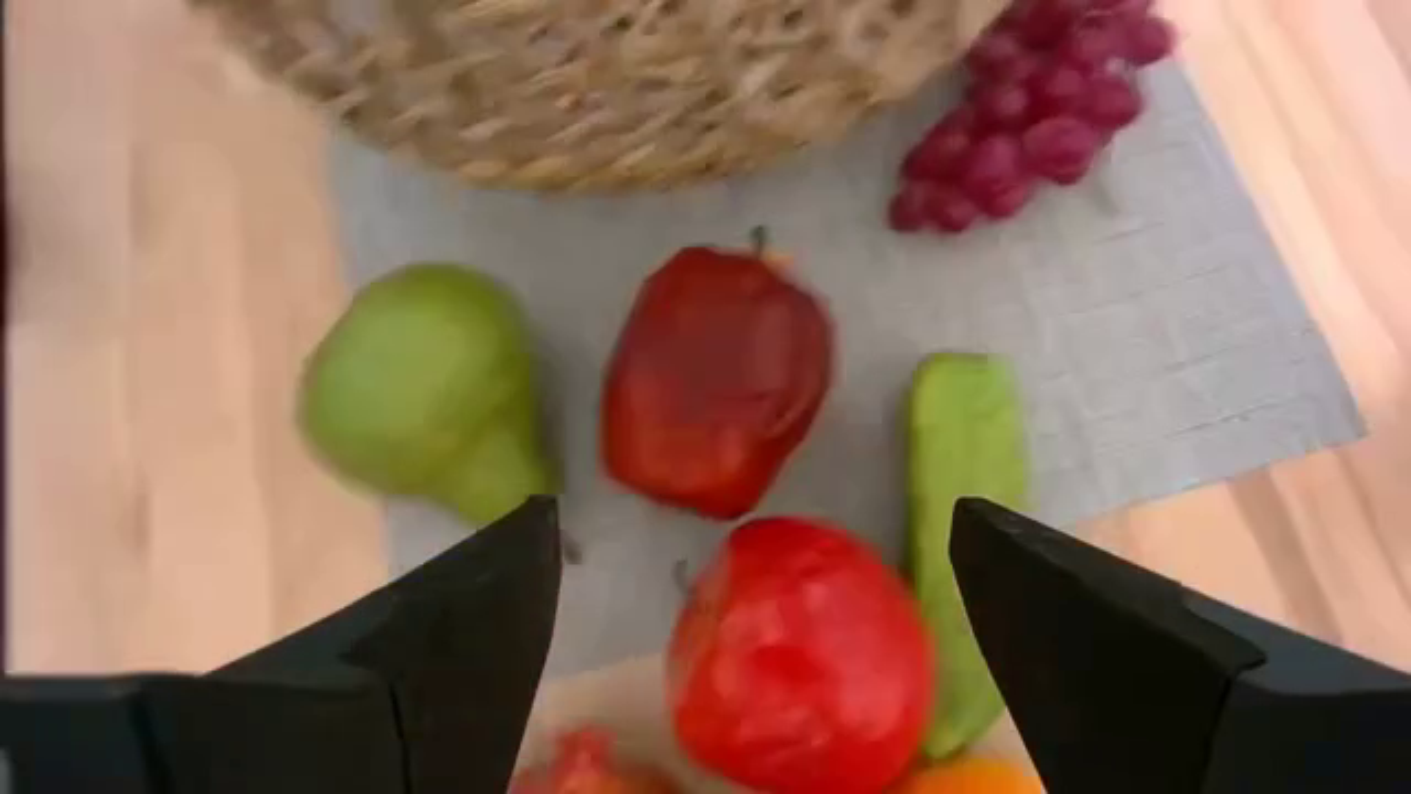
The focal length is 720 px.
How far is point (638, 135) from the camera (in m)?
0.21
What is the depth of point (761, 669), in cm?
16.9
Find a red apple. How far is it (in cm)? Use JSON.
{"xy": [801, 651], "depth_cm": 17.0}
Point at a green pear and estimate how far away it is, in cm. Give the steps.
Pixel: (426, 393)
Endpoints: (299, 420), (538, 381)
Size in pixels = √((538 − 299)² + (420 − 381)²) = 242 px
Actual size ≈ 7.1 cm
Depth = focal length × actual size / size in pixels = 720 × 7.1 / 242 = 21.1 cm
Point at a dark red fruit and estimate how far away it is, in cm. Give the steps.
Pixel: (717, 376)
Endpoints: (655, 501), (772, 266)
Size in pixels = √((772 − 655)² + (501 − 266)²) = 263 px
Actual size ≈ 7.8 cm
Depth = focal length × actual size / size in pixels = 720 × 7.8 / 263 = 21.4 cm
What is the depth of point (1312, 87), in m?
0.28
